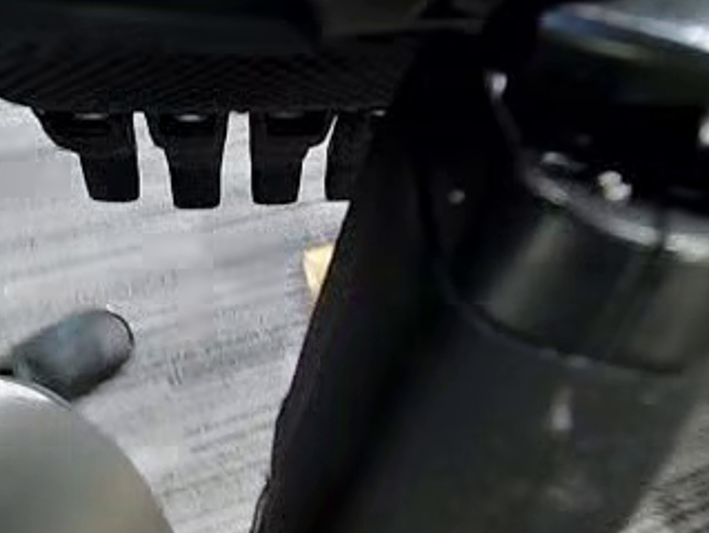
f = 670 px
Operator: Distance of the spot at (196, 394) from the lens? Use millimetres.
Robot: 589
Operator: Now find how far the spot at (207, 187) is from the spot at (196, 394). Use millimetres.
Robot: 413
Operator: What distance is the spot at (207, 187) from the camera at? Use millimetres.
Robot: 213
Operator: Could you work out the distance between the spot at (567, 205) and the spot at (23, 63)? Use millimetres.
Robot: 59
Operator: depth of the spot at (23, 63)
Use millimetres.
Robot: 72
